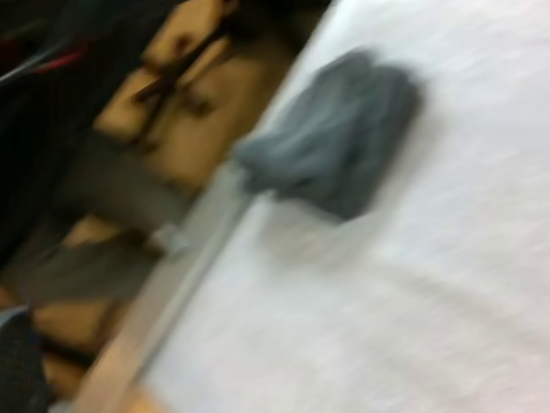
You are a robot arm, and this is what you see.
With the spot at pixel [353, 295] set to zero depth, the spot at pixel [309, 216] sits at 0.094 meters.
With the spot at pixel [270, 343] set to zero depth, the spot at pixel [137, 396] sits at 0.106 meters.
The spot at pixel [406, 298] sits 0.530 meters from the camera.
The spot at pixel [448, 137] lies at roughly 0.588 meters from the camera.
Along the camera's viewing axis, the spot at pixel [407, 284] is 0.536 meters out.
The distance from the spot at pixel [448, 137] to the spot at pixel [407, 284] is 0.144 meters.
